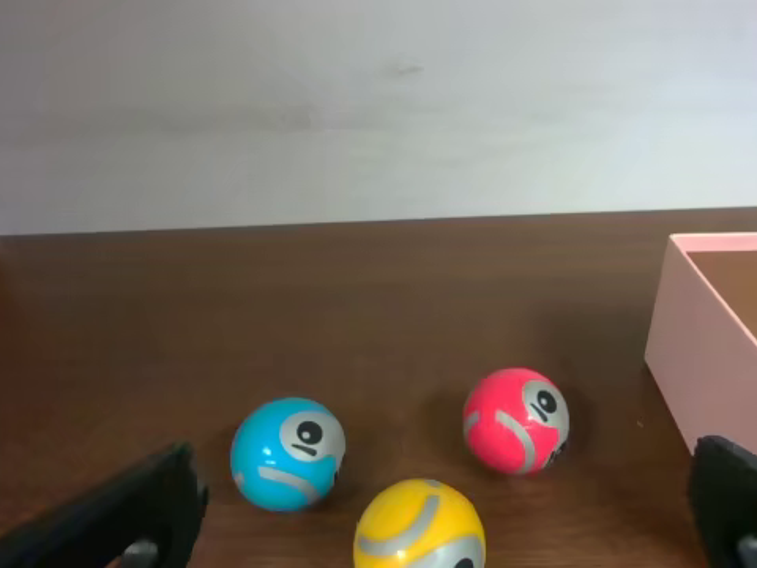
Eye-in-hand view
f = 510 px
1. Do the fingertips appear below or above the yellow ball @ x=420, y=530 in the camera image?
above
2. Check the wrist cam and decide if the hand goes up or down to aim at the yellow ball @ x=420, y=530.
down
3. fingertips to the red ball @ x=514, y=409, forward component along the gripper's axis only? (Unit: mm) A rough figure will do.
143
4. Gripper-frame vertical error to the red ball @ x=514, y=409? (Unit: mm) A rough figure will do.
down by 105
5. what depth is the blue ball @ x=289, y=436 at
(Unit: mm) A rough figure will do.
253
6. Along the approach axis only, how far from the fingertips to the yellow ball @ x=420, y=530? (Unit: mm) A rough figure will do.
72
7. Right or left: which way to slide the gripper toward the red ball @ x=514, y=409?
right
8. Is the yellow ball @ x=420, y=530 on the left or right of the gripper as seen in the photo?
left
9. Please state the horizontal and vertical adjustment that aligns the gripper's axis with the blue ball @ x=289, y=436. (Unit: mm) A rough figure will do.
left by 80; down by 106
